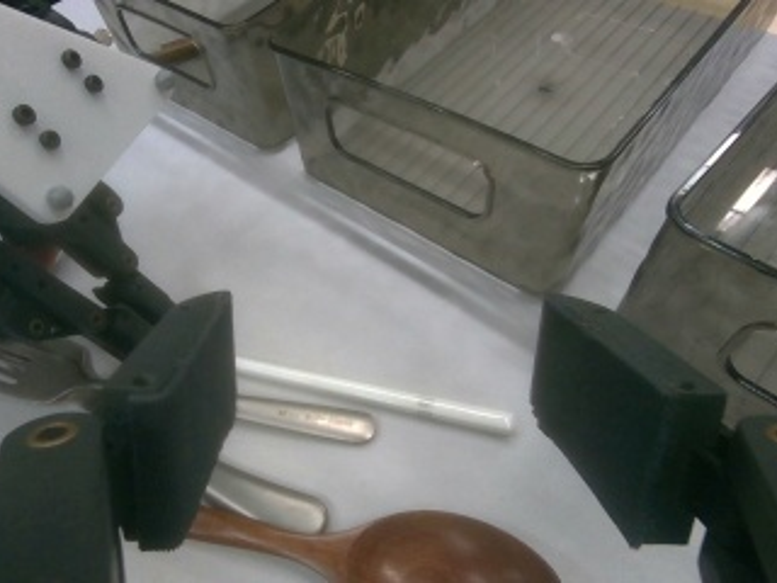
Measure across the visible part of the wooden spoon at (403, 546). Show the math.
Actual size ≈ 10.8 cm
Edge pixels: (207, 542), (532, 549)
Apparent size = √((532 − 207)² + (549 − 542)²) = 325 px
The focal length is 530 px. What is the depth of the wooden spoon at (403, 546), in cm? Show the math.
Distance from the camera = focal length × actual size ÷ apparent size = 530 × 10.8 ÷ 325 = 17.6 cm
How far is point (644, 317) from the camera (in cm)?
17.8
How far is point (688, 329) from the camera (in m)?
0.166
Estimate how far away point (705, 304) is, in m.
0.155
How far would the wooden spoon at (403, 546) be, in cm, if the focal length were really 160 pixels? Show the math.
Distance from the camera = focal length × actual size ÷ apparent size = 160 × 10.8 ÷ 325 = 5.3 cm
